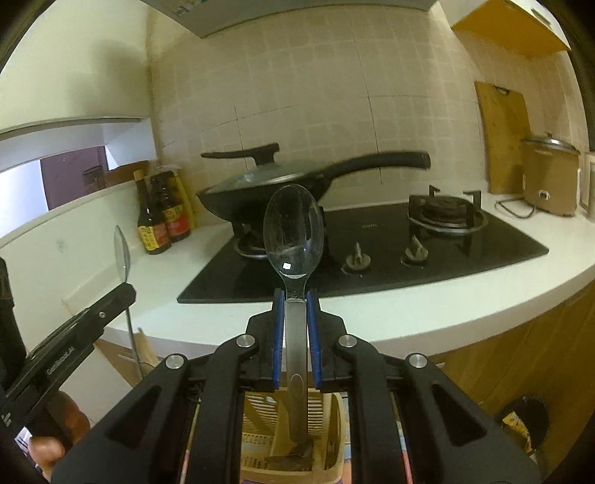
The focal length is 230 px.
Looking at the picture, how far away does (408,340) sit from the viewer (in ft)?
0.724

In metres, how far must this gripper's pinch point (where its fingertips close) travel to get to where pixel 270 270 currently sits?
0.286

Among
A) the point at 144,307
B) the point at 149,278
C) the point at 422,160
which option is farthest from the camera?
the point at 149,278

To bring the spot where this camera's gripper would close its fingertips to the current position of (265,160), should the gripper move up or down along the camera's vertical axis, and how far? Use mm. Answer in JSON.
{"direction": "up", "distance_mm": 218}

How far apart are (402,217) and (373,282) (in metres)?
0.298

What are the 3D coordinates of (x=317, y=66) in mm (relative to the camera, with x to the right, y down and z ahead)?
(70, -588, 596)

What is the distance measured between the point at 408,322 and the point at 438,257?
163 millimetres

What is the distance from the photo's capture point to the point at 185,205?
30.07 inches

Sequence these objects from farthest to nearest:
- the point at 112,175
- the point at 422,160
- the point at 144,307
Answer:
the point at 112,175 → the point at 144,307 → the point at 422,160

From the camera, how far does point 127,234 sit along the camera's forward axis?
1.946 ft

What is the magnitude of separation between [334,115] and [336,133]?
63 mm

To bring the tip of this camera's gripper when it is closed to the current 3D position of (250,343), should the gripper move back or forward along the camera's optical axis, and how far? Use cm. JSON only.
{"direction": "back", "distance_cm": 5.0}

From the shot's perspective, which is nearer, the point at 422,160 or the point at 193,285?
the point at 422,160

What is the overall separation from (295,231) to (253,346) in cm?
7.9

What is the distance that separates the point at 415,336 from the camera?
218 millimetres

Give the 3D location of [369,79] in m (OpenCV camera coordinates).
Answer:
(0.243, -0.544, 0.595)

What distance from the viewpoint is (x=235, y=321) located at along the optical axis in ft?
0.982

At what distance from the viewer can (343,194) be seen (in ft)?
2.517

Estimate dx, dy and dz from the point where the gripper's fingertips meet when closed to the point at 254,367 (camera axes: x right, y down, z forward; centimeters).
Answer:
(-1.6, 0.8, -5.8)

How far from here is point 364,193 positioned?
75.5 cm

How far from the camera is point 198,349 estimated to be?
0.265 m

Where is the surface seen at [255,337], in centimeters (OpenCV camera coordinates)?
(-1.6, 3.7, 8.3)

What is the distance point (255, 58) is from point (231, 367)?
2.868 feet

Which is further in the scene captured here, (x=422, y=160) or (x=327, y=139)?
(x=327, y=139)

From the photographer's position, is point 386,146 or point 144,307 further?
point 386,146

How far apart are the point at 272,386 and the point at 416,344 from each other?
22.6 cm

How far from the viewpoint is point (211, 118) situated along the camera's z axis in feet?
2.298
